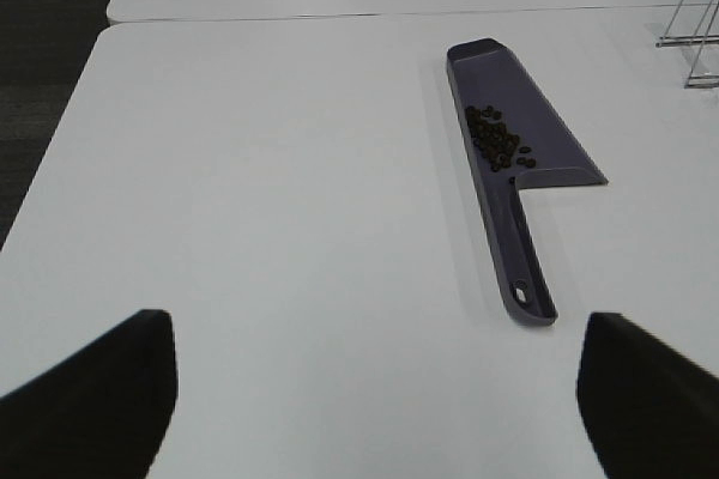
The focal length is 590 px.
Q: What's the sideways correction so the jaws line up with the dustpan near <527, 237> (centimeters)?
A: 11.2 centimeters right
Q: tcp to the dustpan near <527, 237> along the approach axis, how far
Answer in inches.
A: About 11.5 inches
